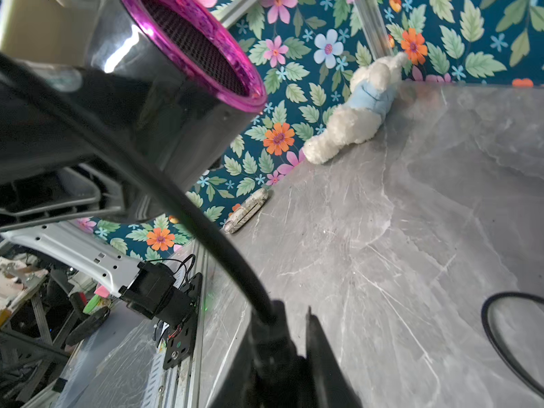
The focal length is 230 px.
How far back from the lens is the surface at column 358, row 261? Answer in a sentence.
From the lens, the surface at column 358, row 261 is about 35.4 centimeters away.
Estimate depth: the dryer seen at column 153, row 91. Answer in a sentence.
The estimated depth of the dryer seen at column 153, row 91 from the camera is 8.5 centimeters.
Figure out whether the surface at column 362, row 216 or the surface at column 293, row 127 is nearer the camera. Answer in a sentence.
Comparing how far the surface at column 293, row 127 and the surface at column 362, row 216 are from the camera, the nearer is the surface at column 362, row 216.
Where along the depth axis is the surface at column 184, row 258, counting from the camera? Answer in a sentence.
The surface at column 184, row 258 has a depth from the camera of 75.0 centimeters.
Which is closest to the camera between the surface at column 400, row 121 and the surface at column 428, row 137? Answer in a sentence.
Of the surface at column 400, row 121 and the surface at column 428, row 137, nearest the camera position is the surface at column 428, row 137.
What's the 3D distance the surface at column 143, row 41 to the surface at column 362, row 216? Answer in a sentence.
The surface at column 143, row 41 and the surface at column 362, row 216 are 39.8 centimeters apart.
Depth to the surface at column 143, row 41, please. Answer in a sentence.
The surface at column 143, row 41 has a depth from the camera of 7.7 centimeters.
